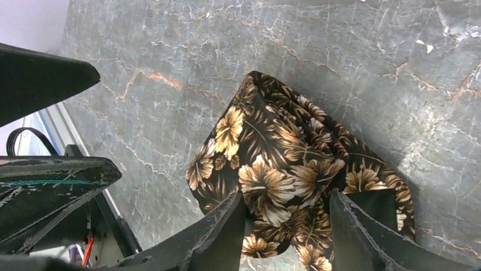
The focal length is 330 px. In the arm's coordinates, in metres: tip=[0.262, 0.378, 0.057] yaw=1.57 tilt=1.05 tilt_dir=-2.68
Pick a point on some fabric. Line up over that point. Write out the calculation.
Fabric: pixel (279, 153)
Spot straight below the gripper: (286, 199)
Error right in the picture ≈ 0.003 m
Error up in the picture ≈ 0.021 m
Picture right, in the arm's axes = (cos(yaw), sin(yaw)) = (cos(1.57), sin(1.57)) = (0.001, 1.000)
Picture up, in the arm's axes = (-sin(yaw), cos(yaw)) = (-1.000, 0.001)
Move = error right * picture right + error up * picture up = 0.003 * (0.001, 1.000) + 0.021 * (-1.000, 0.001) = (-0.021, 0.003) m
New position = tip + move = (0.262, 0.378) + (-0.021, 0.003) = (0.241, 0.381) m
Distance to move = sqrt((-0.021)^2 + 0.003^2) = 0.021 m
Already lined up (within 0.02 m)? 0.021 >= 0.02, so no
